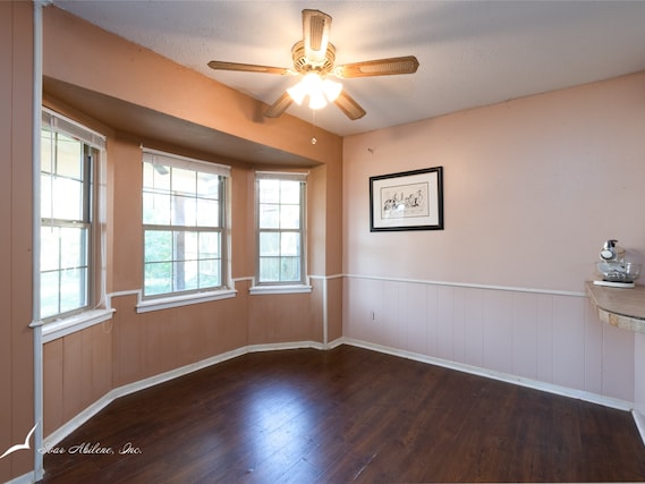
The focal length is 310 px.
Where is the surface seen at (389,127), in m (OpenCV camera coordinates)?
(0.74, -1.28, 3.50)

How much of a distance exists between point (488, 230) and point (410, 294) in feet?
3.29

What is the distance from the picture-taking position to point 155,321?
272 centimetres

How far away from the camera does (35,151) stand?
5.27 feet

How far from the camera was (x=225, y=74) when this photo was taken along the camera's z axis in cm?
233

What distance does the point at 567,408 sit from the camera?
237cm

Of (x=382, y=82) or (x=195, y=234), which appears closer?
(x=382, y=82)

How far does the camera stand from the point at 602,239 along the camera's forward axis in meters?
2.44

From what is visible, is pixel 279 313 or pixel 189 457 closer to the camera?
pixel 189 457

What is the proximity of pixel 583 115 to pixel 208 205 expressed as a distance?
3.39 m

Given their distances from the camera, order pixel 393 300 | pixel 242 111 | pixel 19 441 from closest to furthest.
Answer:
1. pixel 19 441
2. pixel 242 111
3. pixel 393 300

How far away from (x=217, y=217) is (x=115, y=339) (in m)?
1.44

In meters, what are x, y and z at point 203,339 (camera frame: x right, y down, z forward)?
(-1.19, 0.97, 3.08)

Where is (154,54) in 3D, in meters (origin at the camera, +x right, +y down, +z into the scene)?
(-1.15, -1.28, 2.10)

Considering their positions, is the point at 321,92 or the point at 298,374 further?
the point at 298,374

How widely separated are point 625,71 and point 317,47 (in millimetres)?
2362

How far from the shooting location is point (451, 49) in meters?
2.06

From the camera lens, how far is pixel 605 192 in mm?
2433

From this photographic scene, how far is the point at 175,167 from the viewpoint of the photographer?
9.35 ft

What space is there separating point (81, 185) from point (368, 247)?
278cm

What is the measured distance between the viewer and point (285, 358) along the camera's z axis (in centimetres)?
332

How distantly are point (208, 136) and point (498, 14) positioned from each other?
7.10 feet

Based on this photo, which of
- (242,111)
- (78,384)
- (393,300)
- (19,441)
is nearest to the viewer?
(19,441)
